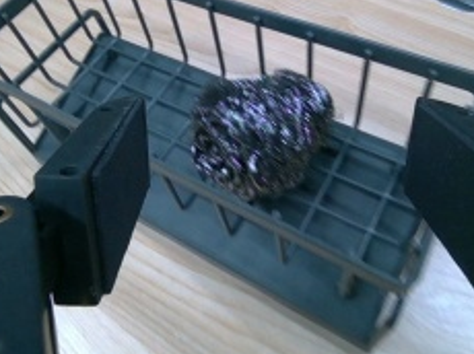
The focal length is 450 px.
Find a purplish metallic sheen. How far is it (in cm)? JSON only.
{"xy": [262, 132], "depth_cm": 18.1}
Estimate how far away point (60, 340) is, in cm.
23.0
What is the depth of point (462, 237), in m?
0.08
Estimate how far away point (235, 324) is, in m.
0.22
